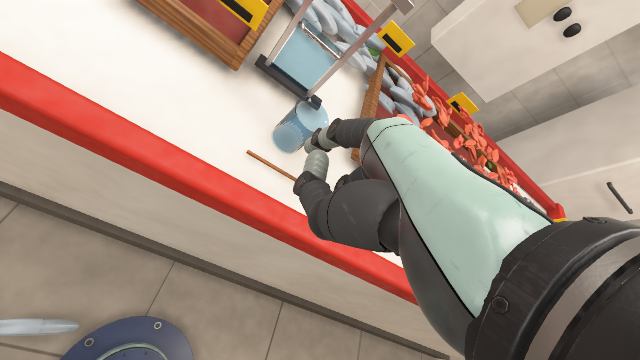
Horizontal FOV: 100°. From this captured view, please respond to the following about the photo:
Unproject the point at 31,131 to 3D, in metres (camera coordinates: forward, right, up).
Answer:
(0.559, -0.594, 0.100)

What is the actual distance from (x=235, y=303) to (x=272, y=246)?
29.16 inches

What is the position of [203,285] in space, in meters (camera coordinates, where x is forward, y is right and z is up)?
(1.300, -0.558, -0.505)

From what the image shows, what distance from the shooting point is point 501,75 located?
1.928 m

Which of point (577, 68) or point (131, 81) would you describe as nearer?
point (131, 81)

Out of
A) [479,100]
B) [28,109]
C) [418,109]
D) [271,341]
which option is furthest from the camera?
[479,100]

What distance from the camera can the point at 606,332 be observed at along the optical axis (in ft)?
0.144

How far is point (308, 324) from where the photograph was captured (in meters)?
1.538

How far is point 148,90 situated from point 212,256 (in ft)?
2.461

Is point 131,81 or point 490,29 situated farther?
point 490,29

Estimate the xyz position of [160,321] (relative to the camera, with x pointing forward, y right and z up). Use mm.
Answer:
(1124, -661, -586)

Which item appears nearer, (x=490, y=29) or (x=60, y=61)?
(x=60, y=61)

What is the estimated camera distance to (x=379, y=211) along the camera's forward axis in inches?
3.83

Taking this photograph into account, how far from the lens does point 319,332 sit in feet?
5.120

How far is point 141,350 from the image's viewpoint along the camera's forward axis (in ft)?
3.250

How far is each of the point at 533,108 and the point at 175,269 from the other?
3.021m

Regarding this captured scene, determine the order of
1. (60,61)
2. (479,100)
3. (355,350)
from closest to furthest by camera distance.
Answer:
(60,61) < (355,350) < (479,100)

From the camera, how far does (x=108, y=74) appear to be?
0.544 metres

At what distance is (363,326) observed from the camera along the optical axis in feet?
5.262

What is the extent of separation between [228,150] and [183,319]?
0.978m

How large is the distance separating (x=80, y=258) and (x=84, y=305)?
0.181 m

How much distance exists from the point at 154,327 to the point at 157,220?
0.542m

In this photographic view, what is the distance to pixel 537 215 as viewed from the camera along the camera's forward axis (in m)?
0.075
